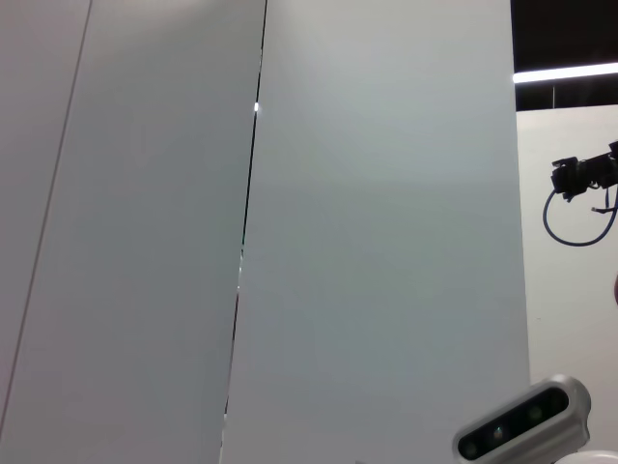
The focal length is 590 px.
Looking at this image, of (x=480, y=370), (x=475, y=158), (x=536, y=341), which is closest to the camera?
(x=480, y=370)

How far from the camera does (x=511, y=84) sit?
85.6 cm

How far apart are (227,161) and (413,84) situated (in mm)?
308

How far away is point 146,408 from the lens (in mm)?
644

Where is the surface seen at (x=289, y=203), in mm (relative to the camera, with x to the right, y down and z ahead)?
(-20, -48, 898)

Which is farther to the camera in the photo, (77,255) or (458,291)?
(458,291)

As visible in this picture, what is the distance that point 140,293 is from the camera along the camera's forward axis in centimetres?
64.0

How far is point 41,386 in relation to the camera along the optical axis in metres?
0.50

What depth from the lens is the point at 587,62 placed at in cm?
327.6

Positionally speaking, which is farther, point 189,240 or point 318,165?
point 318,165

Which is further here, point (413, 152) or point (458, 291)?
point (413, 152)

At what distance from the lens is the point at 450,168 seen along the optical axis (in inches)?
33.06

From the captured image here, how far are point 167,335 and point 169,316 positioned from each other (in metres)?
0.02

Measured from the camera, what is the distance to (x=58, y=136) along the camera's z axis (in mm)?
529

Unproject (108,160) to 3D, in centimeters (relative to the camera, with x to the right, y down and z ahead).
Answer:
(-19.5, -7.4, 59.6)

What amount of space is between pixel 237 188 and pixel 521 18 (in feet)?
9.67

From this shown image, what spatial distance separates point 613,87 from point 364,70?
2.85 meters

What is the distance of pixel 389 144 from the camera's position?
0.88 meters

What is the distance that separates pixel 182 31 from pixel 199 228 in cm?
25.2

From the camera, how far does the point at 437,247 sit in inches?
31.82

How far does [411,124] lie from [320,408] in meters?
0.43

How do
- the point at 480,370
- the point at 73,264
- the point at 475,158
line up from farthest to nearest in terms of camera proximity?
the point at 475,158, the point at 480,370, the point at 73,264

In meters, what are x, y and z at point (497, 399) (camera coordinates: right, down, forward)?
(0.239, 0.202, 0.727)
